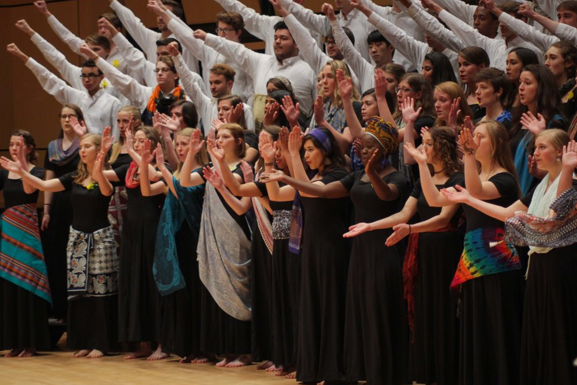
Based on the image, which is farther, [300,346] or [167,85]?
[167,85]

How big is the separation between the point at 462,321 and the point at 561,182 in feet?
3.78

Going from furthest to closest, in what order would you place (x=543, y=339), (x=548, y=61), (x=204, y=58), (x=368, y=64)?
(x=204, y=58) > (x=368, y=64) > (x=548, y=61) > (x=543, y=339)

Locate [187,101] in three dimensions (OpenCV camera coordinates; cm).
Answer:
(-65, -59, 1248)

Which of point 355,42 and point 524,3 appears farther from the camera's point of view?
point 355,42

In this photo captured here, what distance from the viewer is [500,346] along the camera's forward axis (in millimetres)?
8464

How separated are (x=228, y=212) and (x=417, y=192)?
2.28 m

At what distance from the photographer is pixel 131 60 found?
15351mm

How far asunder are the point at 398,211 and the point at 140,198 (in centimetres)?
287

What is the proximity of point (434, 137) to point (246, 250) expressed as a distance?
261 centimetres

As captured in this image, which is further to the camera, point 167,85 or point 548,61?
point 167,85

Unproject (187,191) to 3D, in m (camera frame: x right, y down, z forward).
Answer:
(-0.61, 0.00, 11.73)

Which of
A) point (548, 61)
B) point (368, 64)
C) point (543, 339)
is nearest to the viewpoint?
point (543, 339)

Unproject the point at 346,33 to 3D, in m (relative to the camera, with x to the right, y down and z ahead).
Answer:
(0.38, -1.05, 12.66)

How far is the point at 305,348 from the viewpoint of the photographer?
9958mm

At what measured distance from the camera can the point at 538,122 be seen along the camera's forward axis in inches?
335

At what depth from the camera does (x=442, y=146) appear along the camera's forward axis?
9.12 metres

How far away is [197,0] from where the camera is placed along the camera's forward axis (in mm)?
17149

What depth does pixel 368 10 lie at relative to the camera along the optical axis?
38.0ft

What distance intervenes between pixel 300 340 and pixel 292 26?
2.90m

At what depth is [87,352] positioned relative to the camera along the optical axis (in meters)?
12.5

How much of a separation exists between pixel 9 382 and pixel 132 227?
1.79 m

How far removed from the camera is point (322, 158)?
33.1ft
